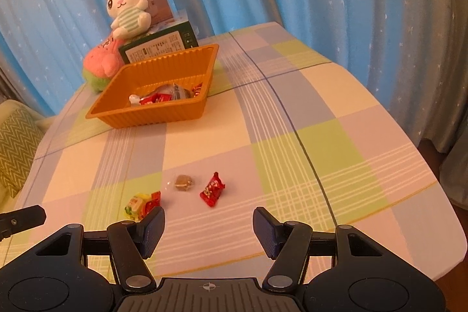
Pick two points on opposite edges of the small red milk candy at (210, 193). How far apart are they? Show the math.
Real span ~ 3.6 cm
Edge pixels: (205, 202), (220, 180)
Span in pixels = sqrt((220 - 205)**2 + (202 - 180)**2) = 27 px
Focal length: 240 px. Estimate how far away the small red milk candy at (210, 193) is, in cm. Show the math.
Distance from the camera = focal length * real span / span in pixels = 240 * 3.6 / 27 = 32.0 cm
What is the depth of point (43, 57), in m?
1.05
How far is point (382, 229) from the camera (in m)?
0.21
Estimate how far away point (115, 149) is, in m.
0.47
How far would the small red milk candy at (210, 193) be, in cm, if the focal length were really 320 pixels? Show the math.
Distance from the camera = focal length * real span / span in pixels = 320 * 3.6 / 27 = 42.7 cm
